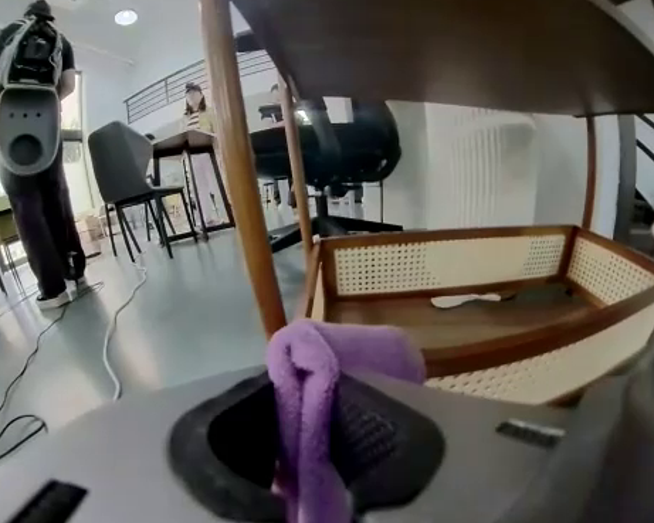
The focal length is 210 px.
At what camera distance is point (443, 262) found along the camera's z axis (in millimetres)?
434

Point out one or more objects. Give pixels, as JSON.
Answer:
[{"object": "cloth", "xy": [317, 431]}]

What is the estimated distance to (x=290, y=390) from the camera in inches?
3.53

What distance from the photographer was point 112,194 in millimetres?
695

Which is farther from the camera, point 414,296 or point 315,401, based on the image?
point 414,296

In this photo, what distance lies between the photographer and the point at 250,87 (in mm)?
2988

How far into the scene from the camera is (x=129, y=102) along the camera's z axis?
9.328ft

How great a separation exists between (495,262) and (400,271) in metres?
0.23

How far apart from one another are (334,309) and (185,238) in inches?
55.55

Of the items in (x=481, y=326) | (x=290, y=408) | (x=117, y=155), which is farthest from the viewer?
(x=117, y=155)

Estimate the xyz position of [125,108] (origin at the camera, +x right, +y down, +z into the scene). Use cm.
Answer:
(-430.3, -346.6, 285.0)

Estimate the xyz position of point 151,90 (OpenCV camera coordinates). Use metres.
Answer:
(-3.532, -3.664, 2.821)

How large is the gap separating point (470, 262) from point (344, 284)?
11.02 inches

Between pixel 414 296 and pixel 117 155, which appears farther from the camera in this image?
pixel 117 155

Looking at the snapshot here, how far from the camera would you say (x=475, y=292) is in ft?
1.47

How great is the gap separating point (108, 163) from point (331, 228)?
3.423 ft

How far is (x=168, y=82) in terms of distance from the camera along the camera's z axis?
9.252 ft

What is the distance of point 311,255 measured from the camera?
38.2cm
